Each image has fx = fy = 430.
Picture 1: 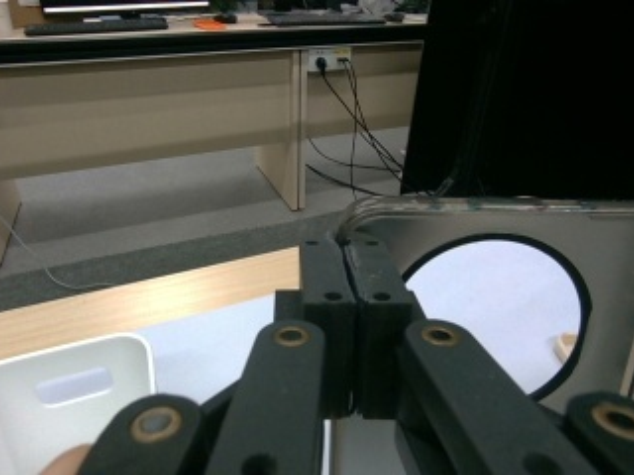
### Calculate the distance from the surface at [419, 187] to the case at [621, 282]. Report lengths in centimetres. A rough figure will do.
158

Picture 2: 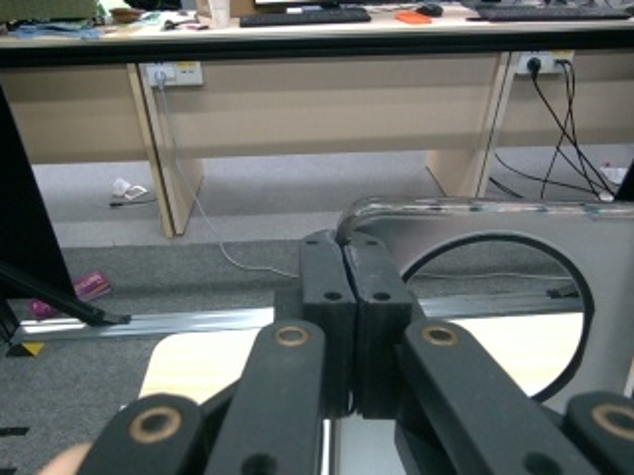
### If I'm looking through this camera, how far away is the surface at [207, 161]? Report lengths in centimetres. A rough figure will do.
235

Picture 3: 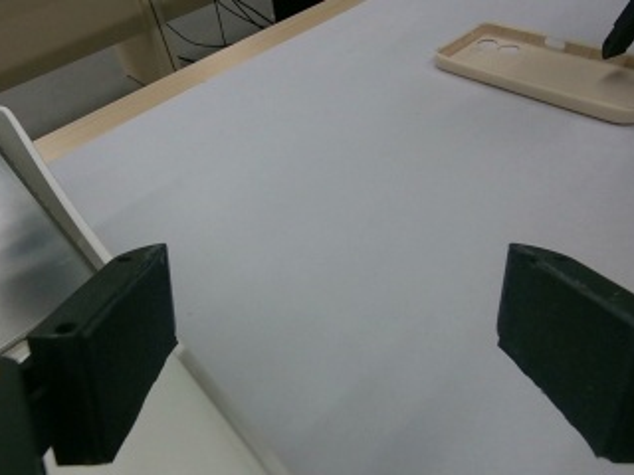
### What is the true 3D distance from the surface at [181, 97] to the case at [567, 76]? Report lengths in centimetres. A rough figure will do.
33

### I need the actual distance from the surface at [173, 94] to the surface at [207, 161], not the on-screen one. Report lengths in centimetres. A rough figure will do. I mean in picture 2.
93

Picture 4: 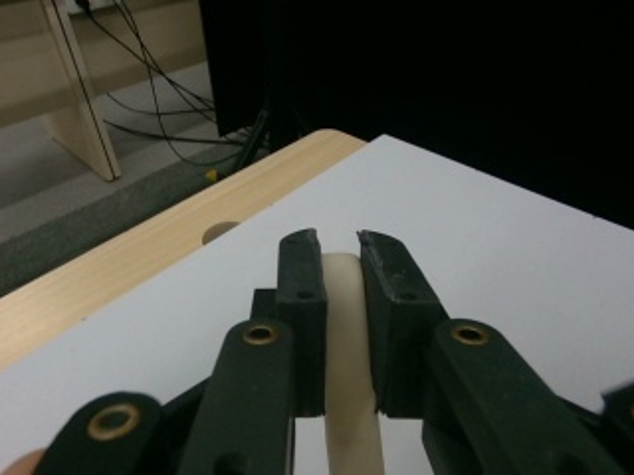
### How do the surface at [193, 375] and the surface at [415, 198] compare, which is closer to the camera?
surface at [193, 375]

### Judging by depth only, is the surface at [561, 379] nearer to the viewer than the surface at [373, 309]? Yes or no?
No

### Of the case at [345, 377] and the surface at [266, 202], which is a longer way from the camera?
surface at [266, 202]

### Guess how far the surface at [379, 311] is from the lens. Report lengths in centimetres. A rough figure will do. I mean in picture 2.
8

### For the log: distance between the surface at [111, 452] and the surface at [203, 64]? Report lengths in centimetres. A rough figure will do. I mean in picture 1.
160

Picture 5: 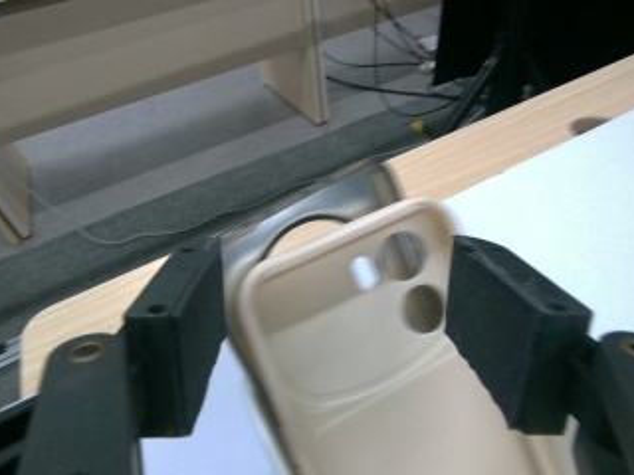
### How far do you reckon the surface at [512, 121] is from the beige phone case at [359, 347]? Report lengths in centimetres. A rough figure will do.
40

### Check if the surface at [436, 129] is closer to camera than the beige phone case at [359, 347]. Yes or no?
No

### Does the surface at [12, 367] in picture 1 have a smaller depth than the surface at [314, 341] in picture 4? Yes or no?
No

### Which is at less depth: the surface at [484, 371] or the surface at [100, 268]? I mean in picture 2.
surface at [484, 371]

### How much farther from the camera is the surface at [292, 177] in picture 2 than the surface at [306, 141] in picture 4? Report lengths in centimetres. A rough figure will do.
160

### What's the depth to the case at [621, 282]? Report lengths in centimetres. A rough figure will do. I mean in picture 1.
13

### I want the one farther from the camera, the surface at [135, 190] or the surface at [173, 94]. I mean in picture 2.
surface at [135, 190]

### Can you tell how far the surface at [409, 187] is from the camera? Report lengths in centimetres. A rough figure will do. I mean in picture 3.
28

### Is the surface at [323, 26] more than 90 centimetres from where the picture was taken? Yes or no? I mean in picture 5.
Yes

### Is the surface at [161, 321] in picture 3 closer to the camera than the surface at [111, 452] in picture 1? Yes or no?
No

